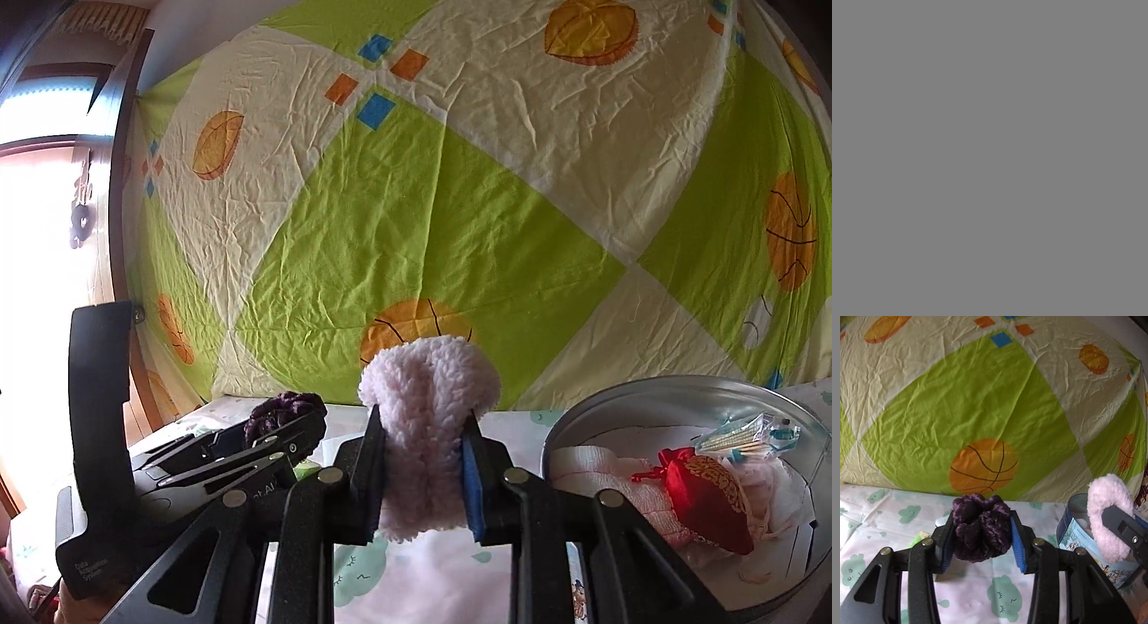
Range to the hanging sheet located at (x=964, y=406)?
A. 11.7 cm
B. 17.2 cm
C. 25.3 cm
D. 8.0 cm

C

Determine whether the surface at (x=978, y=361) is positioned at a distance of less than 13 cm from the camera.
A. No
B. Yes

A

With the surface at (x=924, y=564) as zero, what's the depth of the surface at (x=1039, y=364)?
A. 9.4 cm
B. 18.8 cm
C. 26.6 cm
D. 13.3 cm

B

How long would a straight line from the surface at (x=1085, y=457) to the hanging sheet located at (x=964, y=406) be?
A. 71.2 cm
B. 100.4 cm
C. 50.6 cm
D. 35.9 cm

D

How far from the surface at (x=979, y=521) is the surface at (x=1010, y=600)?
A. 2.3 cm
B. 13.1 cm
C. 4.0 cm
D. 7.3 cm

B

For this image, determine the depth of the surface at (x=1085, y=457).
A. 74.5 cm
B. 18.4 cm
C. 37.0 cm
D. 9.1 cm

C

